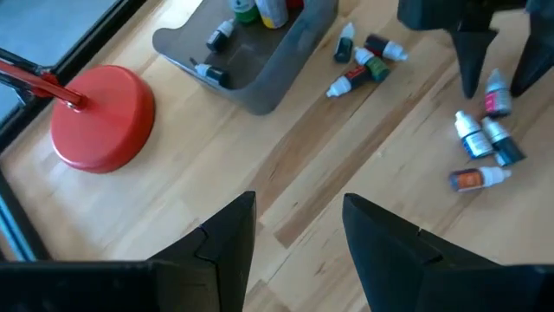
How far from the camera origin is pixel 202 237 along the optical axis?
6.8cm

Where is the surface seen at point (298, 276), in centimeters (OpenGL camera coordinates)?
(2.0, -11.9, -28.3)

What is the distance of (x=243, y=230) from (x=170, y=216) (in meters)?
0.28

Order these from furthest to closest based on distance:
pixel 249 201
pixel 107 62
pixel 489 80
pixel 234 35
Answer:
pixel 107 62 > pixel 234 35 > pixel 489 80 > pixel 249 201

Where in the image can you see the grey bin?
(260,60)

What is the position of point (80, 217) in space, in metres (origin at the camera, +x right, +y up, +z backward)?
(-0.257, -0.077, -0.359)

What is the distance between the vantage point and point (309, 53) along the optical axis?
332 millimetres

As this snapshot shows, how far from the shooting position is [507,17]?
11.69 inches

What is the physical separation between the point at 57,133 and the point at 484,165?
504 millimetres

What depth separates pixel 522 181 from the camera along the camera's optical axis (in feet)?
0.85

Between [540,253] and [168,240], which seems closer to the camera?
[540,253]

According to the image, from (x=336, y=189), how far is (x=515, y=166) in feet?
0.55

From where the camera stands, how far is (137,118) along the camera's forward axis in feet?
1.15

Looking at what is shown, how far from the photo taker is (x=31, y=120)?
419mm

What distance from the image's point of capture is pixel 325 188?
299 millimetres

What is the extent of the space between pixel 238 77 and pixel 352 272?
0.26 metres

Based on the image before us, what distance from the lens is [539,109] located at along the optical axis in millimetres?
270
